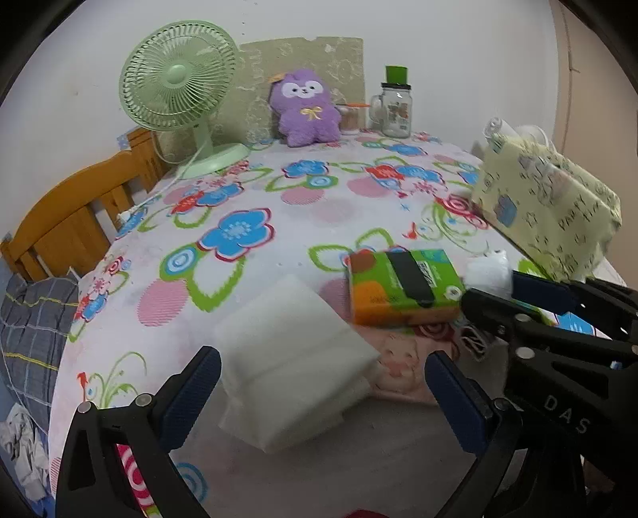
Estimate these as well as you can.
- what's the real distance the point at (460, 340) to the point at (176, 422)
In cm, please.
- Close to 16 cm.
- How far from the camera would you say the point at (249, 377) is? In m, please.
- Somewhere near 0.10 m.
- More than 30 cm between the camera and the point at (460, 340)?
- No
